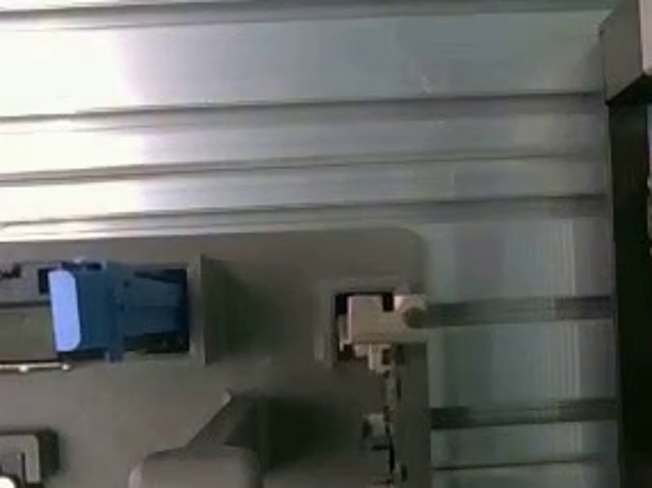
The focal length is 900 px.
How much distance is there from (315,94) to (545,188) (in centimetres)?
9.5

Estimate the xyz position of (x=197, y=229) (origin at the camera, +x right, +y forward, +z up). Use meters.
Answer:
(-0.049, 0.347, 0.005)

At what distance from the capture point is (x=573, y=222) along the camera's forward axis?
1.131ft

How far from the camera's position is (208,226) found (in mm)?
347

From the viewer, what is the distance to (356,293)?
0.297 metres

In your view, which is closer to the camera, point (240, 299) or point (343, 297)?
point (343, 297)

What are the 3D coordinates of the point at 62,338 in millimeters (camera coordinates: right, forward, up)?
(-52, 180, -19)

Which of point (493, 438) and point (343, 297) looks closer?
point (343, 297)

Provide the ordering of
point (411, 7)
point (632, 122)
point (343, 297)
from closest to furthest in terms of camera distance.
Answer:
1. point (343, 297)
2. point (632, 122)
3. point (411, 7)

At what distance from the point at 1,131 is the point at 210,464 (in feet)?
0.665

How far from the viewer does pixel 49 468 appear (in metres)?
0.330

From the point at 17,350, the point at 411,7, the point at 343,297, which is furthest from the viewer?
the point at 411,7

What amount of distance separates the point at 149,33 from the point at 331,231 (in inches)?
4.02

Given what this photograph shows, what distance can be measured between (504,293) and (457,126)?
0.066m

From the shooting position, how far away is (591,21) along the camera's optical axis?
1.138 ft

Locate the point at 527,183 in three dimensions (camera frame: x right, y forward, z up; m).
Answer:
(0.078, 0.346, 0.023)

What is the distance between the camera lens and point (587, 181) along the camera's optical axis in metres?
0.345

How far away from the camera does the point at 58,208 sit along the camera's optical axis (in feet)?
1.141

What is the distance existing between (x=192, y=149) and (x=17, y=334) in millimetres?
169

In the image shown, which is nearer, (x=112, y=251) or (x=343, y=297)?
(x=343, y=297)

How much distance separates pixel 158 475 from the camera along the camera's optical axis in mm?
198

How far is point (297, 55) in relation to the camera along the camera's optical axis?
13.74 inches

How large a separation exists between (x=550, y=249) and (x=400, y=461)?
127 mm
